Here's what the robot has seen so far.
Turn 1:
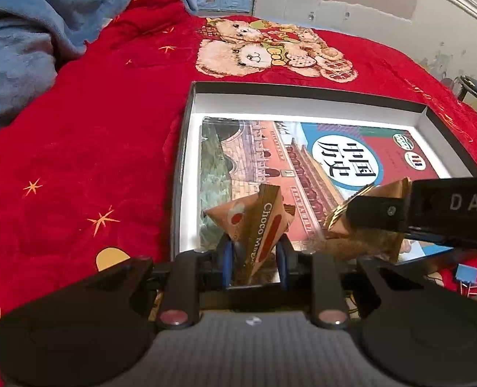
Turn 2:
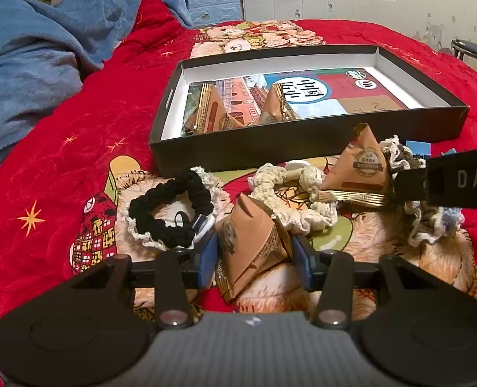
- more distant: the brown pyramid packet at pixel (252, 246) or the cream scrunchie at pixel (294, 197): The cream scrunchie.
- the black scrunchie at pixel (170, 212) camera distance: 20.5 cm.
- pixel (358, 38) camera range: 51.9 cm.
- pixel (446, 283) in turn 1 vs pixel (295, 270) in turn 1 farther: Pixel (446, 283) in turn 1.
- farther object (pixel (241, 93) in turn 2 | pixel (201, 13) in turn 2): Pixel (201, 13) in turn 2.
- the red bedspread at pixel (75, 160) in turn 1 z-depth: 22.3 cm.
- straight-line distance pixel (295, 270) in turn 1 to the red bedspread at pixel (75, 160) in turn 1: 22.3 cm.
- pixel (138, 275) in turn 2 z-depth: 9.4 cm.
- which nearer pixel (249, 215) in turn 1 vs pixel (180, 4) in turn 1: Pixel (249, 215) in turn 1.
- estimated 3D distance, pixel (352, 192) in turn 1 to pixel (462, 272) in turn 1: 13.5 cm.
